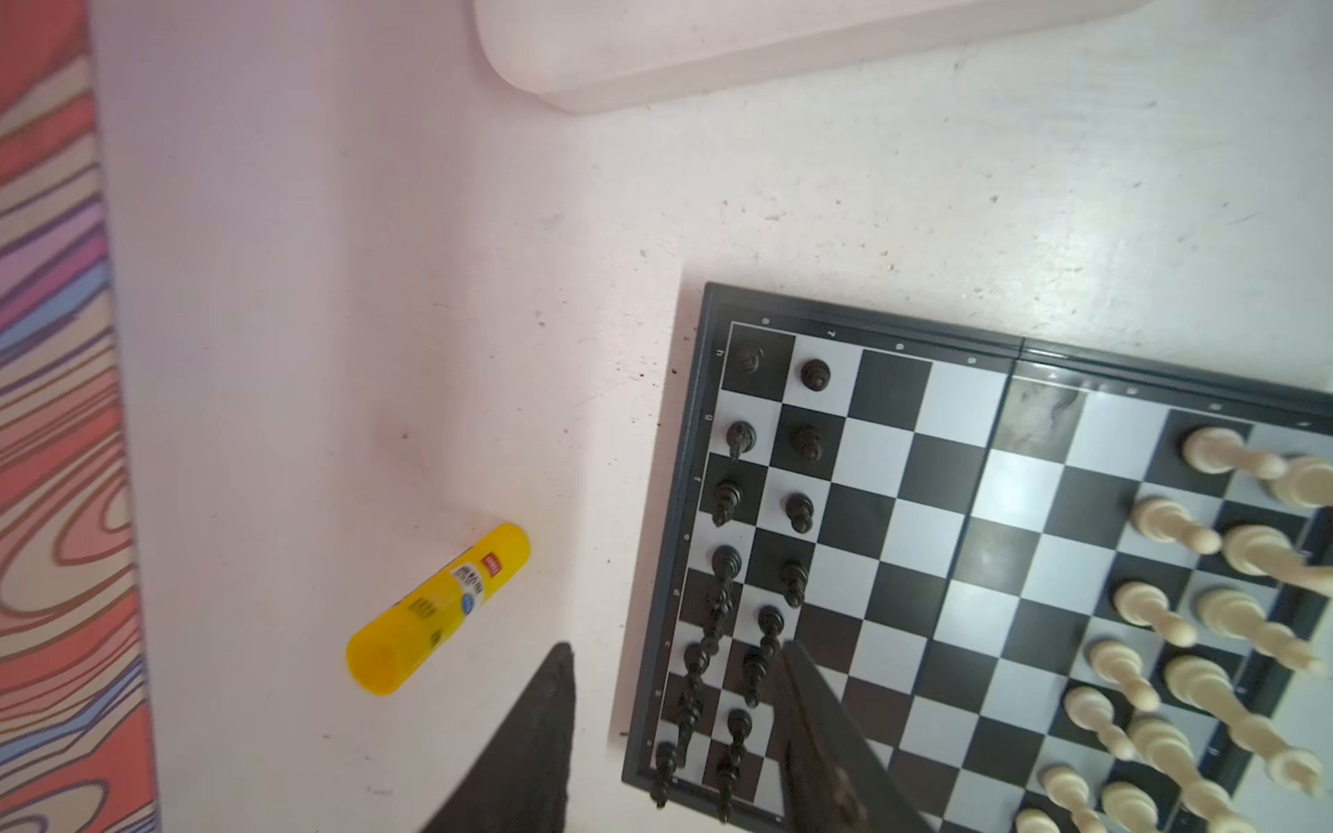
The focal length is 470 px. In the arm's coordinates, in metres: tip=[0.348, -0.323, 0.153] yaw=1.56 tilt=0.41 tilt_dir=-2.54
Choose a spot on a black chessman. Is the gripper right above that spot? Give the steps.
Black chessman: pixel (729, 493)
Spot straight below the gripper: (729, 495)
Offset right in the picture ~ 0.000 m
Offset up in the picture ~ 0.001 m
Picture right, in the arm's axes = (cos(yaw), sin(yaw)) = (cos(1.56), sin(1.56)) = (0.011, 1.000)
Picture up, in the arm's axes = (-sin(yaw), cos(yaw)) = (-1.000, 0.011)
Move = offset right * picture right + offset up * picture up = 0.000 * (0.011, 1.000) + 0.001 * (-1.000, 0.011) = (-0.001, 0.000) m
Goal = tip + move = (0.348, -0.323) + (-0.001, 0.000) = (0.347, -0.323) m
Length of the move = sqrt((-0.001)**2 + 0.000**2) = 0.001 m
Lined up (within 0.02 m)? 0.001 < 0.02, so yes
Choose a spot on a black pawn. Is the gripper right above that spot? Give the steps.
Black pawn: pixel (816, 374)
Spot straight below the gripper: (729, 495)
Offset right in the picture ~ 0.035 m
Offset up in the picture ~ 0.051 m
Picture right, in the arm's axes = (cos(yaw), sin(yaw)) = (cos(1.56), sin(1.56)) = (0.011, 1.000)
Picture up, in the arm's axes = (-sin(yaw), cos(yaw)) = (-1.000, 0.011)
Move = offset right * picture right + offset up * picture up = 0.035 * (0.011, 1.000) + 0.051 * (-1.000, 0.011) = (-0.051, 0.036) m
Goal = tip + move = (0.348, -0.323) + (-0.051, 0.036) = (0.297, -0.287) m
Length of the move = sqrt((-0.051)**2 + 0.036**2) = 0.062 m
Lined up (within 0.02 m)? 0.062 >= 0.02, so no
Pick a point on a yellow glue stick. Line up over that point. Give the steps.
Yellow glue stick: pixel (391, 646)
Spot straight below the gripper: (729, 495)
Offset right in the picture ~ -0.119 m
Offset up in the picture ~ -0.043 m
Picture right, in the arm's axes = (cos(yaw), sin(yaw)) = (cos(1.56), sin(1.56)) = (0.011, 1.000)
Picture up, in the arm's axes = (-sin(yaw), cos(yaw)) = (-1.000, 0.011)
Move = offset right * picture right + offset up * picture up = -0.119 * (0.011, 1.000) + (-0.043) * (-1.000, 0.011) = (0.042, -0.119) m
Goal = tip + move = (0.348, -0.323) + (0.042, -0.119) = (0.390, -0.442) m
Length of the move = sqrt(0.042**2 + (-0.119)**2) = 0.126 m
Lined up before the move (within 0.02 m)? 0.126 >= 0.02, so no
